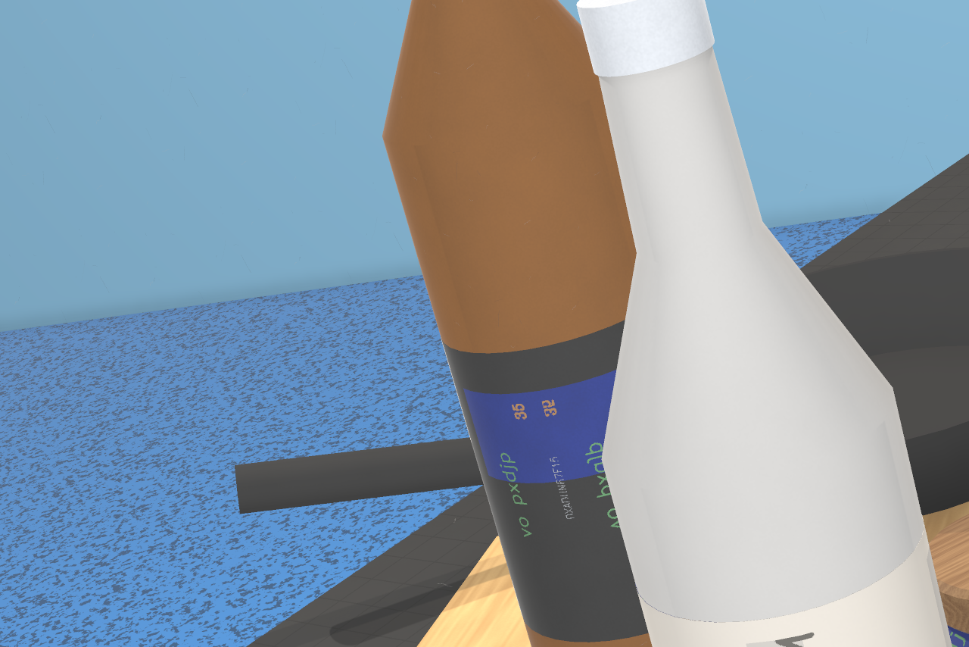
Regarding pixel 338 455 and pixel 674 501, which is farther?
pixel 338 455

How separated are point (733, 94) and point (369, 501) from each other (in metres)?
0.998

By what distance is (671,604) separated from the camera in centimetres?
55.2

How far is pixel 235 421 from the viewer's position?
10.947 feet

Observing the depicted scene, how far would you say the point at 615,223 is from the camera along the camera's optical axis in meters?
0.760

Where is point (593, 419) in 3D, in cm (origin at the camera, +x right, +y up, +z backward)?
(3.8, -3.3, -77.0)

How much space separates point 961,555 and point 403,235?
3181mm

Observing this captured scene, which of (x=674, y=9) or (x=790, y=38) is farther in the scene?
(x=790, y=38)

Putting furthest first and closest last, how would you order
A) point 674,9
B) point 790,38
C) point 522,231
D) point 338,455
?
1. point 790,38
2. point 338,455
3. point 522,231
4. point 674,9

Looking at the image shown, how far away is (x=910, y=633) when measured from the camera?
0.550m

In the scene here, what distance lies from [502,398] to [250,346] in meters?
2.941

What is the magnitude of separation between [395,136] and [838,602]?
0.942 ft

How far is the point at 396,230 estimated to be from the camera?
380.6 cm

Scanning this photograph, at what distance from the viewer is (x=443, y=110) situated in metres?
0.747

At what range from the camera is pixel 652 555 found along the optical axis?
0.550 meters

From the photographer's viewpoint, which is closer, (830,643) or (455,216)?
(830,643)

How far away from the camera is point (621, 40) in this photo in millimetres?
519

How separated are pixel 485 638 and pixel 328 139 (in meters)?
2.914

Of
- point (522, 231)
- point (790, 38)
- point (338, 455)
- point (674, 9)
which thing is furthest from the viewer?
point (790, 38)

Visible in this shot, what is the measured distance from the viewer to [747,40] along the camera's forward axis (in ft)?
11.240

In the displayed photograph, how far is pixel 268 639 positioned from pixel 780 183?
260.4cm

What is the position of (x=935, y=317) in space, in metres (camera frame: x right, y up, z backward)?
(0.222, 0.003, -1.086)

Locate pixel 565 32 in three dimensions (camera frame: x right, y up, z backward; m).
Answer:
(0.028, 0.099, -0.756)
